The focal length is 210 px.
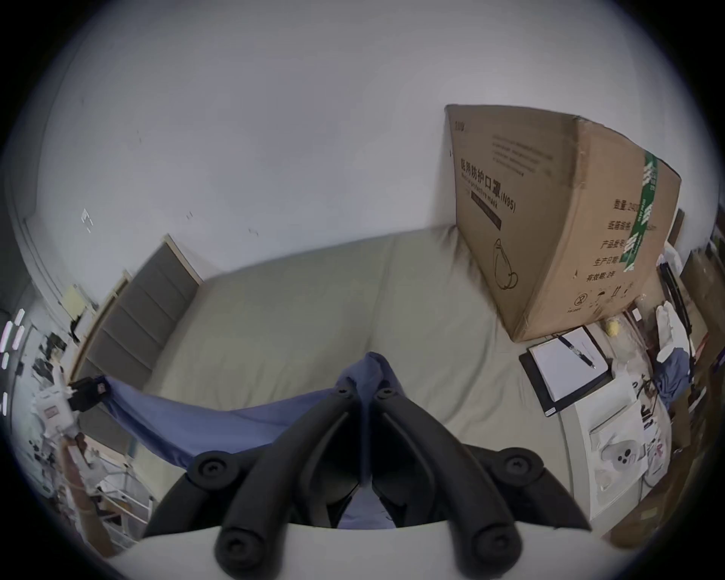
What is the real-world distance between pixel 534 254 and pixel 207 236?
52.03 inches

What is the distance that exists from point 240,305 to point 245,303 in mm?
27

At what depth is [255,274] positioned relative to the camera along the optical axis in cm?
95.6

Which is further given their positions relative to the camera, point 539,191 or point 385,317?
point 385,317

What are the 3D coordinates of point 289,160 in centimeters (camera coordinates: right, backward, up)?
(-28.1, -69.9, 50.0)

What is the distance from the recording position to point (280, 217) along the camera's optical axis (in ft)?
2.87

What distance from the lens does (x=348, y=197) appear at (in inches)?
32.08

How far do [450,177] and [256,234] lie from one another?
35.45 inches

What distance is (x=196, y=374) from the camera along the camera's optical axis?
0.60 metres

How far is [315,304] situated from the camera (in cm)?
70.3

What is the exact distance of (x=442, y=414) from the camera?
0.38 m

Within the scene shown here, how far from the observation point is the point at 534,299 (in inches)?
13.36

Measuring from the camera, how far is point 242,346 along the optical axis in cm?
64.4

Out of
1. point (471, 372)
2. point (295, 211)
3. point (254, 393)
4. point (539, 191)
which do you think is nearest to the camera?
point (539, 191)

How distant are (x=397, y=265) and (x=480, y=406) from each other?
1.703 ft

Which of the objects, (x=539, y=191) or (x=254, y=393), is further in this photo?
(x=254, y=393)

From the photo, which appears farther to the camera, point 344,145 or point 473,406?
point 344,145

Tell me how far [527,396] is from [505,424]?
8.1 centimetres

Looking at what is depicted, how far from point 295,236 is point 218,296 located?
0.50m

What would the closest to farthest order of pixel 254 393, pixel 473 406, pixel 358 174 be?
pixel 473 406
pixel 254 393
pixel 358 174

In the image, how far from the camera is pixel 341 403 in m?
0.08

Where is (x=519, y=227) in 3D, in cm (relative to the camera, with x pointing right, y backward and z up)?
(32.5, -35.4, 13.0)

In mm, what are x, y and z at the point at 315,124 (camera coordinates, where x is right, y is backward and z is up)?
(-165, -606, 590)
